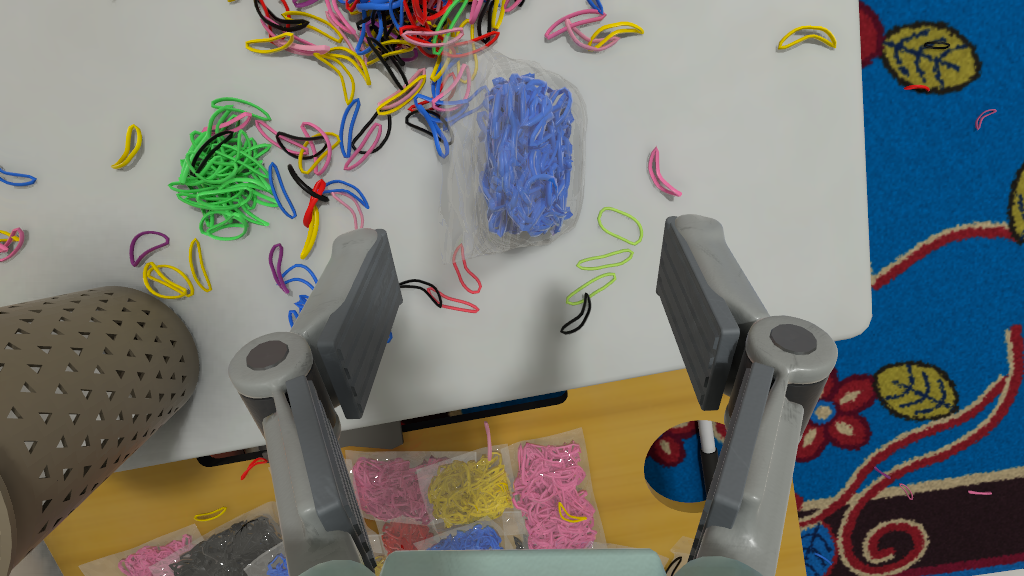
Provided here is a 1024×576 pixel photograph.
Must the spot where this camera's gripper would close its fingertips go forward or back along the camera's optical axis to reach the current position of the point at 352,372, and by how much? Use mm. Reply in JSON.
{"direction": "back", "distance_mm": 25}

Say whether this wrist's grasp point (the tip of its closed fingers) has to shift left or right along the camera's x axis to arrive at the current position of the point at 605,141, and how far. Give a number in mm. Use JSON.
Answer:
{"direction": "right", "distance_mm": 41}

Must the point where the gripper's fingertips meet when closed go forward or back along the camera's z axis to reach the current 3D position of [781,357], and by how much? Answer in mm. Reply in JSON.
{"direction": "back", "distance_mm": 45}

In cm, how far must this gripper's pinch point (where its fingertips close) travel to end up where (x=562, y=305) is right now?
13.6

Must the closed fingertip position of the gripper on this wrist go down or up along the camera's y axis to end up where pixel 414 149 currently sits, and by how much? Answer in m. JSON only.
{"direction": "up", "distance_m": 0.064}

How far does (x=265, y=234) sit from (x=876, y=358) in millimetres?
686

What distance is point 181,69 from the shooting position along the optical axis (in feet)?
0.808

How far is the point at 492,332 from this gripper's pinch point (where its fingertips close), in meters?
0.142

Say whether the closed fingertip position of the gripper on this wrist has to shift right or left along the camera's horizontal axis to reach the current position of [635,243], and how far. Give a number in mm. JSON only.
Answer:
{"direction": "right", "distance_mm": 57}

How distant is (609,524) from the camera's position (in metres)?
0.409

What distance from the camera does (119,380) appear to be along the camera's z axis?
0.733ft

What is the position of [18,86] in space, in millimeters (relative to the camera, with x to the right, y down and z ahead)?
(-237, -97, 251)

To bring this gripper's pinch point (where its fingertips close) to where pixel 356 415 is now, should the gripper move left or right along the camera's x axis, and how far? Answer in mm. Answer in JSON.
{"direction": "left", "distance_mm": 38}

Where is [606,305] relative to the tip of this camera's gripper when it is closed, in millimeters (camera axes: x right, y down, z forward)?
(45, 12, 133)

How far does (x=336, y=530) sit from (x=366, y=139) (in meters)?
0.205

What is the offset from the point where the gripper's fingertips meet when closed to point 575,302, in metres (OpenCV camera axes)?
(0.029, 0.010, 0.131)

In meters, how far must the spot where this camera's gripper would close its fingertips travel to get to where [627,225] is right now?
0.136

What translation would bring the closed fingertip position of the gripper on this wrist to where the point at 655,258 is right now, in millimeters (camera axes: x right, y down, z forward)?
(68, -12, 126)

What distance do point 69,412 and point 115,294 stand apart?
0.272 ft

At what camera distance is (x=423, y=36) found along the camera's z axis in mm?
226
